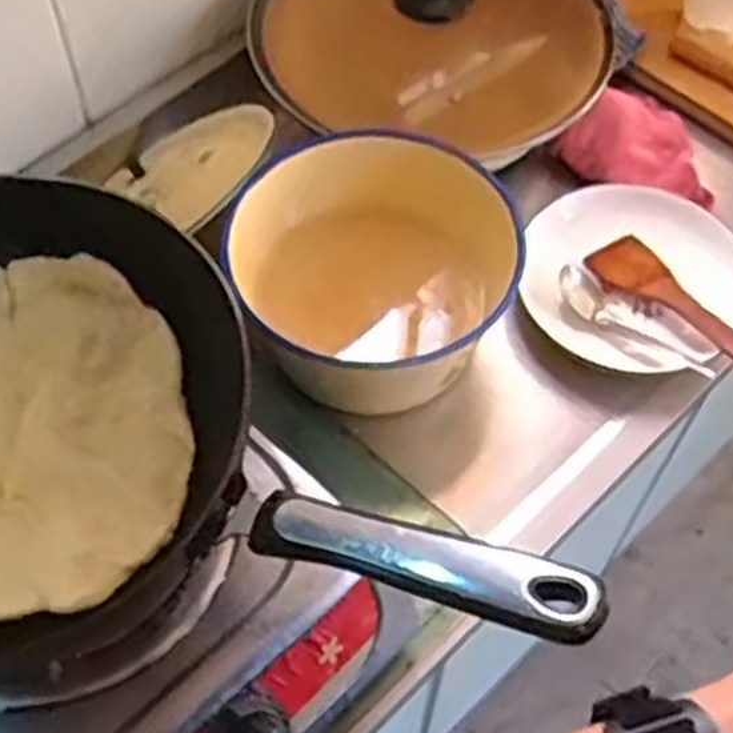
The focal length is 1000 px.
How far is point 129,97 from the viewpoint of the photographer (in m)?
0.964

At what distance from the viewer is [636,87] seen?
1.058m

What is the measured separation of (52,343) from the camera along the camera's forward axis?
0.669 metres

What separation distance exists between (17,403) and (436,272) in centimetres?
37.0

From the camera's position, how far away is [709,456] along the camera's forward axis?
6.077ft

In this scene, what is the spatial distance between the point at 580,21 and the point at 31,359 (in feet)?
2.089

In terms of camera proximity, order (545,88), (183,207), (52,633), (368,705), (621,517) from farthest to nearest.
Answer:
(621,517)
(545,88)
(183,207)
(368,705)
(52,633)

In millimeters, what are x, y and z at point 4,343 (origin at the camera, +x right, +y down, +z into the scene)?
(-240, -15, 669)

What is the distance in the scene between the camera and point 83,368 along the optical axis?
25.99 inches

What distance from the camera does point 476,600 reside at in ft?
1.457

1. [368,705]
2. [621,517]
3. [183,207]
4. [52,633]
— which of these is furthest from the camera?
[621,517]

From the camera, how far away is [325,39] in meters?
1.049

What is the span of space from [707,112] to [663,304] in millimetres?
257

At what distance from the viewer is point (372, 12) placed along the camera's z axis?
3.445 ft

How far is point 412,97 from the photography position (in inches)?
42.62

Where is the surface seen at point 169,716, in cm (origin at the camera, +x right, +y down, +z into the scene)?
(-12.4, 22.0, 61.2)

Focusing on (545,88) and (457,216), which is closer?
(457,216)

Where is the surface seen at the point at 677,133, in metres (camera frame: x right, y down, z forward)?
(0.299, -0.221, 0.999)

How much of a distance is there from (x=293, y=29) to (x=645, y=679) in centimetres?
120.2

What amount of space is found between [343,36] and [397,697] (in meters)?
0.667

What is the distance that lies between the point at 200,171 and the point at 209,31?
20.6 cm

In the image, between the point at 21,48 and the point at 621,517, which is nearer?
the point at 21,48

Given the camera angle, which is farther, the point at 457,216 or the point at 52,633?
the point at 457,216
